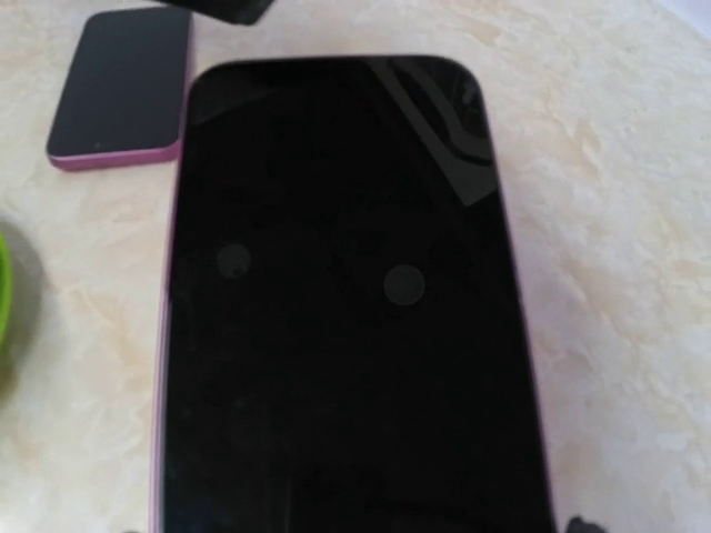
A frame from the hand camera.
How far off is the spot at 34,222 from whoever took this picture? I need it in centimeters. 24 centimeters
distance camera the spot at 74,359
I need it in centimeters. 21 centimeters
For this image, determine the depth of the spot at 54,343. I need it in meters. 0.21 meters
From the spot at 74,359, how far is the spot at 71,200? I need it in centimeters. 9 centimeters
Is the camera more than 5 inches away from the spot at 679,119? yep
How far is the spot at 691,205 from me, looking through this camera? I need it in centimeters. 28 centimeters
